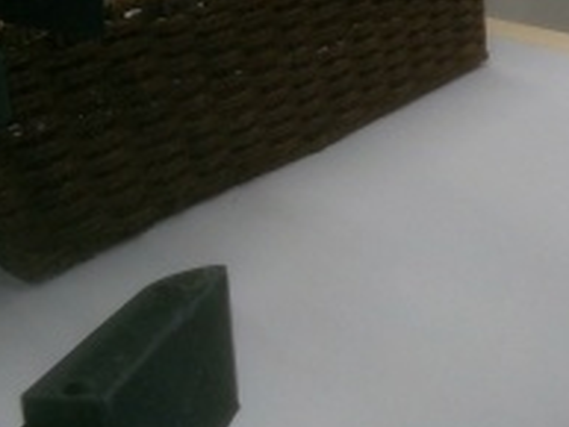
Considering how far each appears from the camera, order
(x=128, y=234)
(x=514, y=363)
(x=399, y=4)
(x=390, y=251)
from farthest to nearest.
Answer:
(x=399, y=4) → (x=128, y=234) → (x=390, y=251) → (x=514, y=363)

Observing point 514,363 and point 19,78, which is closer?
point 514,363

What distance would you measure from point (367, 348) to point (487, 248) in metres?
0.09

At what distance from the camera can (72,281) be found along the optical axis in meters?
0.35

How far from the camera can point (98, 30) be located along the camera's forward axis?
0.28m

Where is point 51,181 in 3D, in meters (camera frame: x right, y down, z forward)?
(-0.112, -0.015, 0.347)

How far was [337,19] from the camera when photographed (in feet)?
1.36

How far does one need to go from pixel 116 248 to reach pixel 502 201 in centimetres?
21.3

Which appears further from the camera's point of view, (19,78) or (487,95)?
(487,95)

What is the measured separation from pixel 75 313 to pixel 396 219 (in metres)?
0.17

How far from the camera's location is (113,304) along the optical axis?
33.1 centimetres

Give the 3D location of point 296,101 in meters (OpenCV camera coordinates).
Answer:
(0.009, -0.070, 0.412)

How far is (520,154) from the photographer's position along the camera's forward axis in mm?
379

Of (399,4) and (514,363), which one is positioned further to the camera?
(399,4)

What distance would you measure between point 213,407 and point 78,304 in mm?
263

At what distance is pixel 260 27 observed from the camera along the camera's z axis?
0.39 m

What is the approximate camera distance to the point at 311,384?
0.841 ft

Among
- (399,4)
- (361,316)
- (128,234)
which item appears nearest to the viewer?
(361,316)

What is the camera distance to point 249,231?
1.195 feet

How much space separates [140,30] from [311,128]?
121mm

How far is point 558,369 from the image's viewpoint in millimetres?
233

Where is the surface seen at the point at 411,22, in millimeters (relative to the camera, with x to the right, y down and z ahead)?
(89, -135, 451)

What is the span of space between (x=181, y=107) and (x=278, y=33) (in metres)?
0.07
